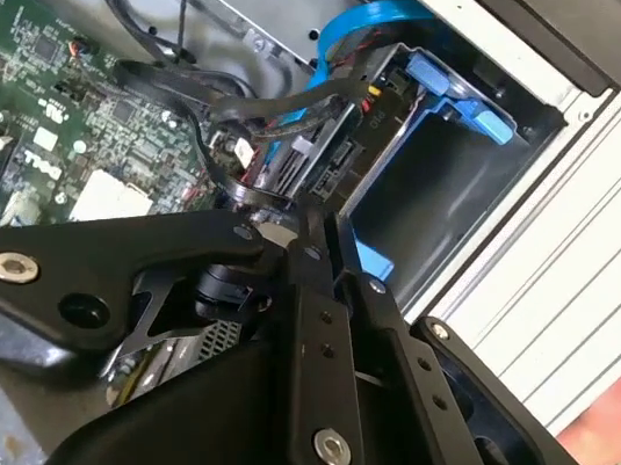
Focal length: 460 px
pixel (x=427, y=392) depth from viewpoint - 9 cm
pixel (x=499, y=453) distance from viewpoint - 10 cm
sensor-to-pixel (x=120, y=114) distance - 31 cm
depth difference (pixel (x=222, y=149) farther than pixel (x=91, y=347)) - 25 cm
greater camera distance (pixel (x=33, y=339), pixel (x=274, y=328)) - pixel (x=274, y=328)
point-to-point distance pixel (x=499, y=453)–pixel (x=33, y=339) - 9 cm
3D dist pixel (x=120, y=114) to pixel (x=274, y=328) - 27 cm
